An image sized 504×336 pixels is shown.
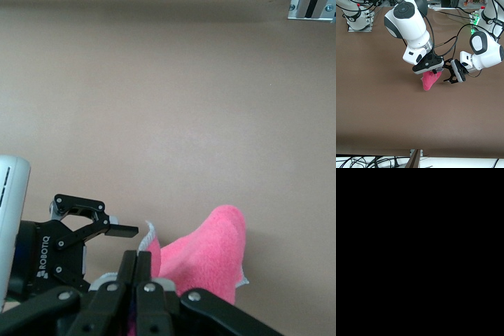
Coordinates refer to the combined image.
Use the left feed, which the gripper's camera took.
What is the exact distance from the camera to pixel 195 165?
50.5 cm

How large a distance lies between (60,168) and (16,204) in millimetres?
326

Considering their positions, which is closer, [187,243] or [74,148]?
[187,243]

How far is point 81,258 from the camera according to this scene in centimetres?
30.6

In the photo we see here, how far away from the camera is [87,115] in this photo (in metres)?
0.580

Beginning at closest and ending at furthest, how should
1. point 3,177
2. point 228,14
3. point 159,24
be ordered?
point 3,177
point 228,14
point 159,24

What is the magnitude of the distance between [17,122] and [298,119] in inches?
23.71

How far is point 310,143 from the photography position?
1.506 feet

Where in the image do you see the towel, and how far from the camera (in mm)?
(211, 249), 195 mm

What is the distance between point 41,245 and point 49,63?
495mm

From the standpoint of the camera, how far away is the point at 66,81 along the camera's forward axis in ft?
1.993

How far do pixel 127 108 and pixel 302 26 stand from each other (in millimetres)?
355

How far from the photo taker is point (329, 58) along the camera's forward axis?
1.536 ft

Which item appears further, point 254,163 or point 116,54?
point 116,54

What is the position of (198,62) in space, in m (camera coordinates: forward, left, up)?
(0.530, -0.059, 0.205)

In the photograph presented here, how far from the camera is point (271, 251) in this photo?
45.3 centimetres

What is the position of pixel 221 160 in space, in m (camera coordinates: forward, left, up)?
(0.493, -0.096, 0.013)

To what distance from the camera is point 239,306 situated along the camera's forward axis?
0.453m
